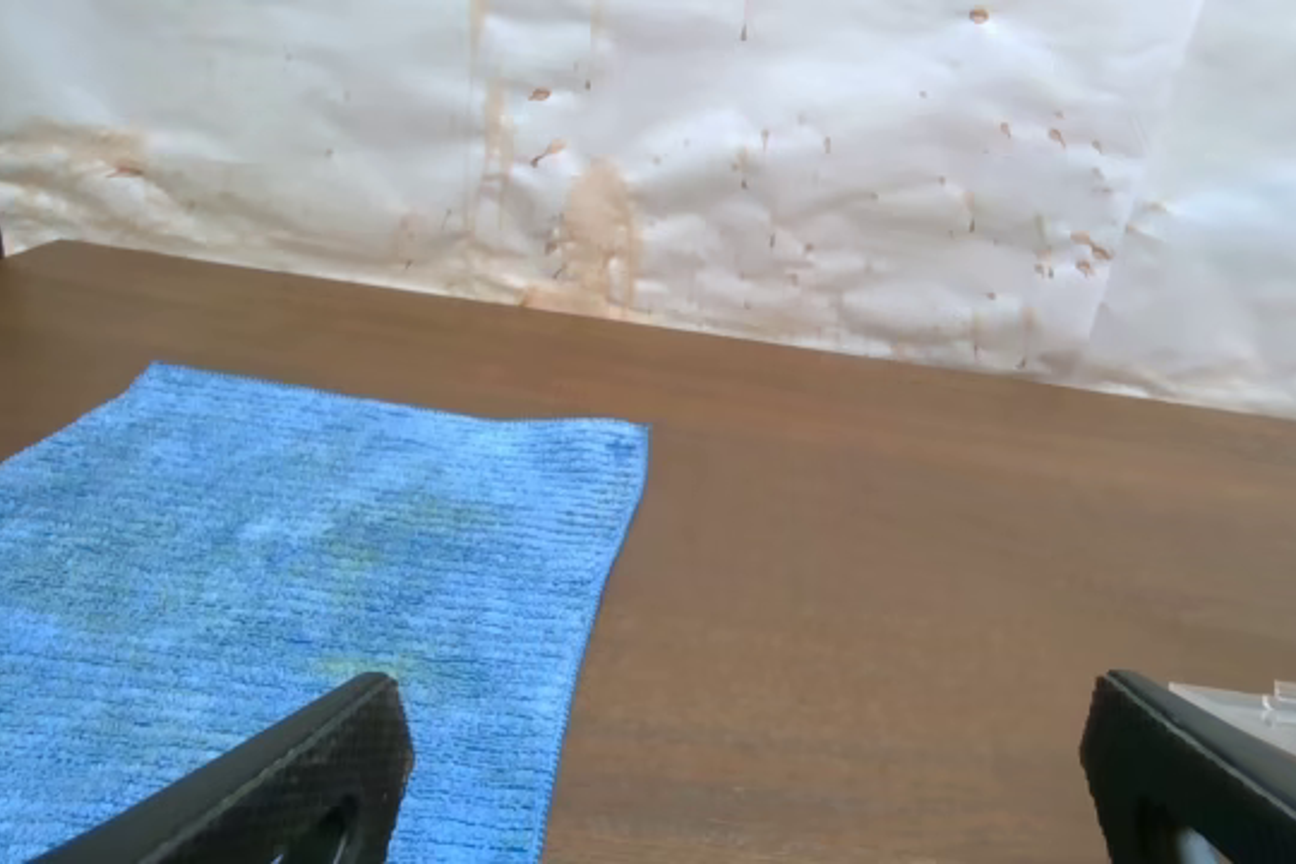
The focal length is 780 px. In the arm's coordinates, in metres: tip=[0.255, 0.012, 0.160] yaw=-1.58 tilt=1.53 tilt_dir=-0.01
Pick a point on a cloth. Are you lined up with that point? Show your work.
Cloth: pixel (267, 598)
Going straight down, the gripper lands: below the picture
Gap right in the picture: about -0.175 m
Gap up in the picture: about 0.160 m
Picture right, in the arm's axes = (cos(yaw), sin(yaw)) = (cos(-1.58), sin(-1.58)) = (-0.009, -1.000)
Picture up, in the arm's axes = (-sin(yaw), cos(yaw)) = (1.000, -0.009)
Move = gap right * picture right + gap up * picture up = -0.175 * (-0.009, -1.000) + 0.160 * (1.000, -0.009) = (0.162, 0.174) m
Goal = tip + move = (0.255, 0.012) + (0.162, 0.174) = (0.417, 0.186) m
Length of the move = sqrt(0.162^2 + 0.174^2) = 0.238 m
Lined up (within 0.02 m)? 0.238 >= 0.02, so no
